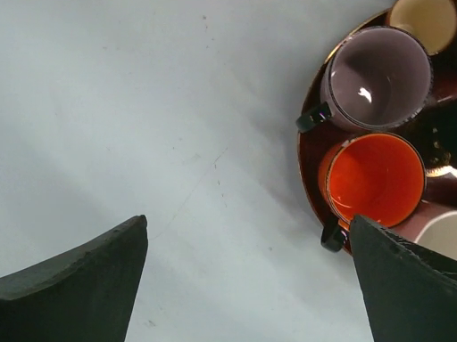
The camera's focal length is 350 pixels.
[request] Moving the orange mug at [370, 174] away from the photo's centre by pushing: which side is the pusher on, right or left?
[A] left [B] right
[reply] [A]
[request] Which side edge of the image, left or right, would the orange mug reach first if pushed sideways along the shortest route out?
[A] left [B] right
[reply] [B]
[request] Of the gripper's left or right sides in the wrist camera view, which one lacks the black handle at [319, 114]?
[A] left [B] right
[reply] [A]
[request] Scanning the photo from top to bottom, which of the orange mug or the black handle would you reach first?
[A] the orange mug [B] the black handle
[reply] [B]
